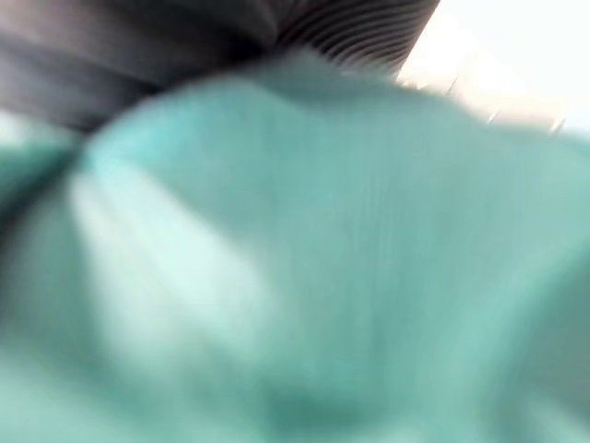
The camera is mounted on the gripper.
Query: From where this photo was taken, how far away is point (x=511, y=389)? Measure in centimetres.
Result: approx. 4.6 centimetres
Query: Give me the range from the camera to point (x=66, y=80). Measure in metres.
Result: approx. 0.066 metres
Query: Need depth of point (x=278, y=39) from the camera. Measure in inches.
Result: approx. 3.1 inches
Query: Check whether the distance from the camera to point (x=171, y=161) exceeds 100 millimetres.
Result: no
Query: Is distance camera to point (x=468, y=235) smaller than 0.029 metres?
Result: no
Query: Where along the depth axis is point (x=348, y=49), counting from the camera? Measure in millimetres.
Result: approx. 97 millimetres
